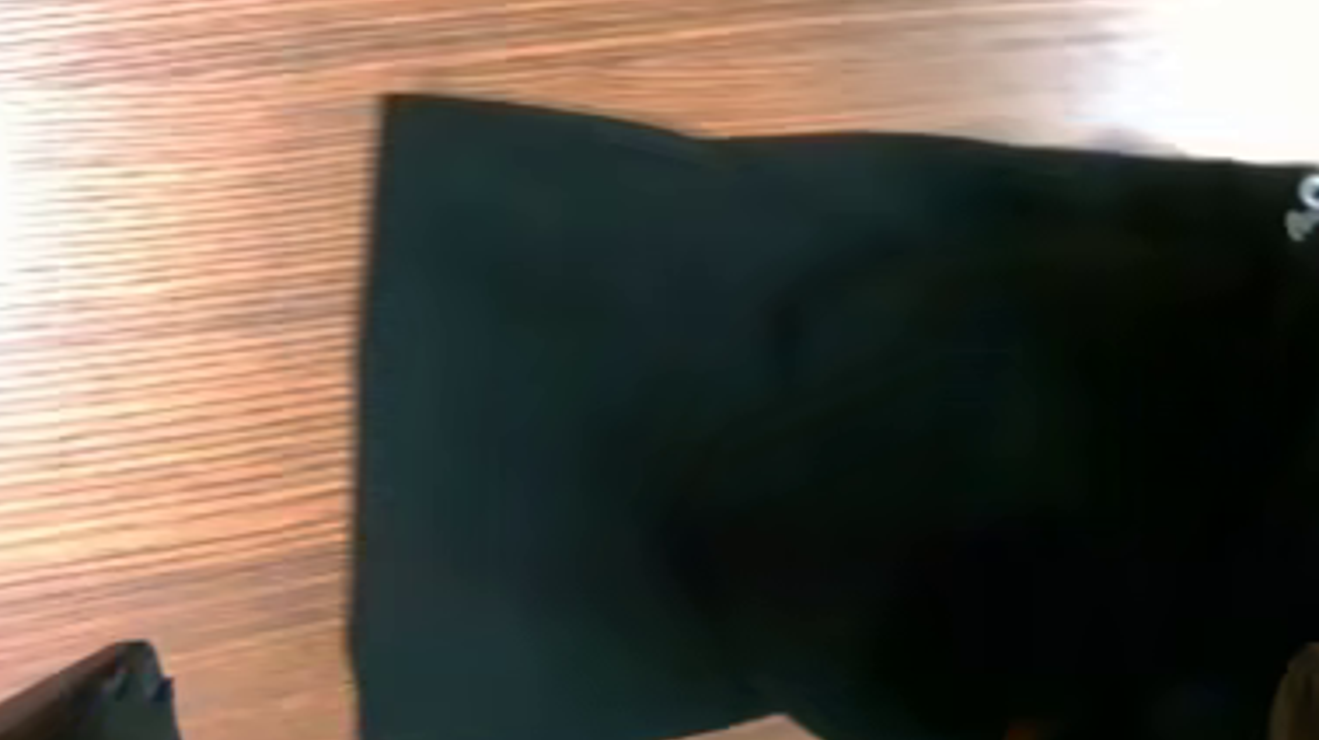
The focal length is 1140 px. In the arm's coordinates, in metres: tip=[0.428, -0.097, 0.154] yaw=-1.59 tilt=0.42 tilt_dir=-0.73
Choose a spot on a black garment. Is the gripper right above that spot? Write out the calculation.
Black garment: pixel (905, 438)
Spot straight below the gripper: (520, 346)
Gap right in the picture ≈ 0.092 m
Gap up in the picture ≈ -0.025 m
Picture right, in the arm's axes = (cos(yaw), sin(yaw)) = (cos(-1.59), sin(-1.59)) = (-0.019, -1.000)
Picture up, in the arm's axes = (-sin(yaw), cos(yaw)) = (1.000, -0.019)
Move = gap right × picture right + gap up × picture up = 0.092 × (-0.019, -1.000) + (-0.025) × (1.000, -0.019) = (-0.027, -0.092) m
Goal = tip + move = (0.428, -0.097) + (-0.027, -0.092) = (0.401, -0.189) m
Distance to move = √((-0.027)² + (-0.092)²) = 0.096 m
Lined up (within 0.02 m)? 0.096 ≥ 0.02, so no
